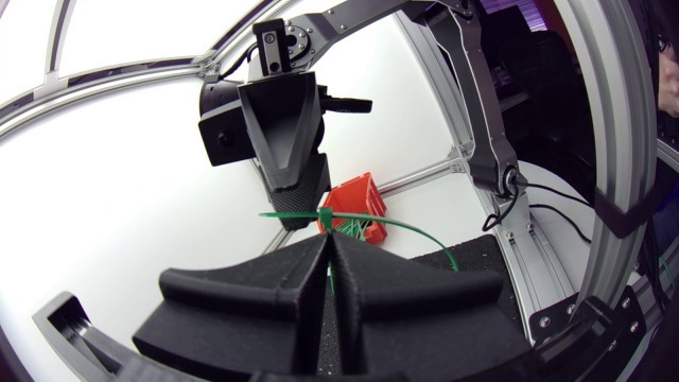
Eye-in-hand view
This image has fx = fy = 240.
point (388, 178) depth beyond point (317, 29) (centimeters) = 60.1
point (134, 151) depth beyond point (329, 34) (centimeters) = 29.9
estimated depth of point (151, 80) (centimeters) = 60.2
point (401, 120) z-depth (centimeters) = 73.0
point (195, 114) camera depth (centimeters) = 77.1
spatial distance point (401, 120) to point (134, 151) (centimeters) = 82.3
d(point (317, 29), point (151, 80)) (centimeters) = 72.2
